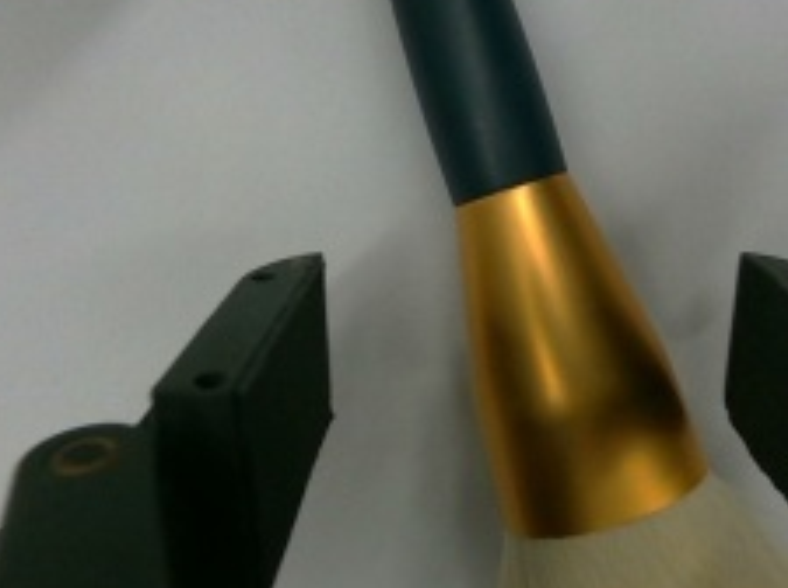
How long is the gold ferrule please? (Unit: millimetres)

40

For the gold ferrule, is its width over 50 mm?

no

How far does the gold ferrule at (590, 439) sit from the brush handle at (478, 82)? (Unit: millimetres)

43

